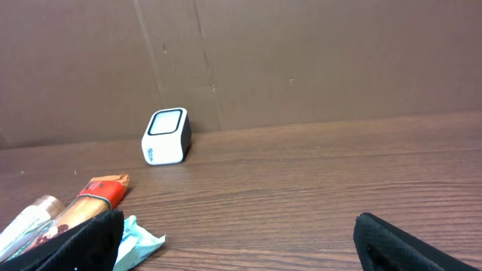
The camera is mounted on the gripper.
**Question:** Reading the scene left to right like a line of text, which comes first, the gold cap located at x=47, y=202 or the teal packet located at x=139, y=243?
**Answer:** the gold cap

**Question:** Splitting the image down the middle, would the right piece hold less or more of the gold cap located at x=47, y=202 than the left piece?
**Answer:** less

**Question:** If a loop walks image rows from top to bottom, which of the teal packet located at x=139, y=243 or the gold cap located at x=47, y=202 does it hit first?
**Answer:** the gold cap

